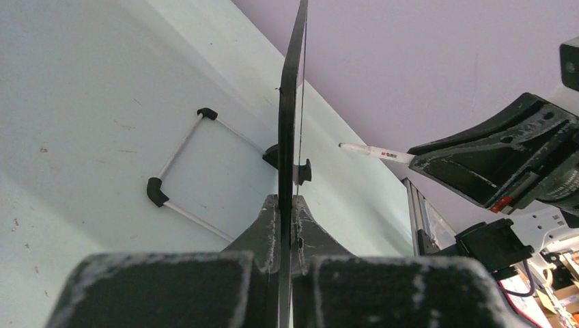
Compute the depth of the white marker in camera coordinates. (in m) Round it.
0.29
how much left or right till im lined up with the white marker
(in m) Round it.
0.08 right
